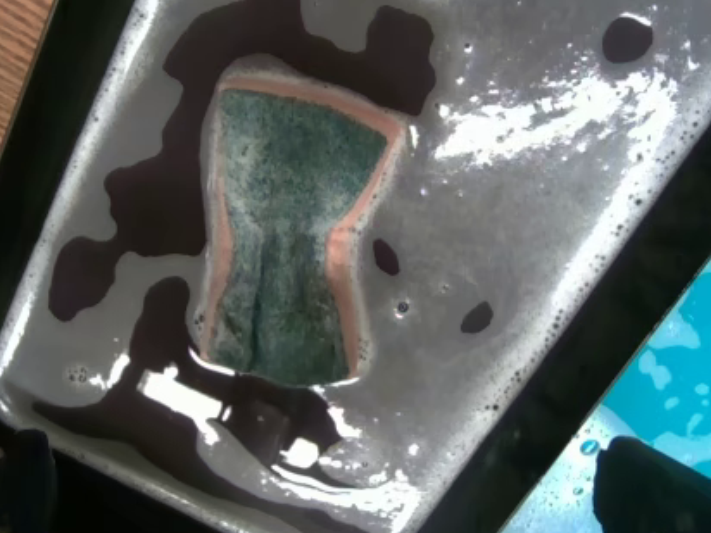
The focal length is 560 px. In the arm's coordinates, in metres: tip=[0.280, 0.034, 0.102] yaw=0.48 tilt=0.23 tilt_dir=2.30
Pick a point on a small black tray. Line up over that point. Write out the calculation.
Small black tray: pixel (601, 178)
Spot straight below the gripper: (340, 311)
Offset right in the picture ≈ 0.083 m
Offset up in the picture ≈ 0.041 m
Picture right, in the arm's axes = (cos(yaw), sin(yaw)) = (cos(0.48), sin(0.48)) = (0.887, 0.462)
Picture up, in the arm's axes = (-sin(yaw), cos(yaw)) = (-0.462, 0.887)
Move = offset right × picture right + offset up × picture up = 0.083 × (0.887, 0.462) + 0.041 × (-0.462, 0.887) = (0.055, 0.075) m
New position = tip + move = (0.280, 0.034) + (0.055, 0.075) = (0.335, 0.109) m
Distance to move = √(0.055² + 0.075²) = 0.093 m
Lined up before the move (within 0.02 m)? 0.093 ≥ 0.02, so no
